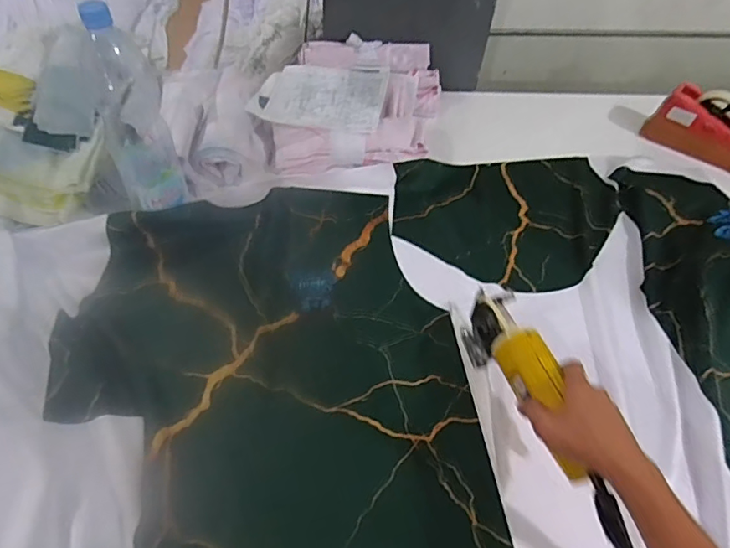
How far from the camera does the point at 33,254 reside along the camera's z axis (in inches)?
29.83

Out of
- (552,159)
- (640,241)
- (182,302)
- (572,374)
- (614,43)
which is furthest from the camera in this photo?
(614,43)

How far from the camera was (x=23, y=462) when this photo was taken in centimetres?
55.1

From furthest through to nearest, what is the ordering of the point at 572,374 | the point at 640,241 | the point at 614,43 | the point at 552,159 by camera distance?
the point at 614,43, the point at 552,159, the point at 640,241, the point at 572,374

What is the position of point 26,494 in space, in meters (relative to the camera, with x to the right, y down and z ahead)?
(-0.349, 0.227, 0.540)

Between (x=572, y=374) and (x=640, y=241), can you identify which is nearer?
(x=572, y=374)

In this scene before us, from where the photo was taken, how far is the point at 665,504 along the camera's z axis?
1.430 feet

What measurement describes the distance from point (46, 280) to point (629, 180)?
0.951 meters

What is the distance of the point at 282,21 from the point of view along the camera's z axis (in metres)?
1.207

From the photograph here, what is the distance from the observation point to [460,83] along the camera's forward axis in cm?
107.5

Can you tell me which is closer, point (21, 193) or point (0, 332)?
point (0, 332)

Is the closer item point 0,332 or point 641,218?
point 0,332

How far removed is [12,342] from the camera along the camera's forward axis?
61.8 cm

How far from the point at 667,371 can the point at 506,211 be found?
13.66 inches

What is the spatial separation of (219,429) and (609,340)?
54.3 centimetres

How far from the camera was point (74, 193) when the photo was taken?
2.560 feet

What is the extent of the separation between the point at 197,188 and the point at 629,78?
3.469ft

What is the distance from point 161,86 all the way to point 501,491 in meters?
0.867

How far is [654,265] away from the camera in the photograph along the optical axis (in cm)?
81.0

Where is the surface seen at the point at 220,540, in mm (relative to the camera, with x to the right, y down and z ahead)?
(-154, 283, 558)

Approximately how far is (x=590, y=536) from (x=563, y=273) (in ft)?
1.230

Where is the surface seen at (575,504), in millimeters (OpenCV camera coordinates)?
(242, 264, 603)

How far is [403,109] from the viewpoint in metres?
1.006
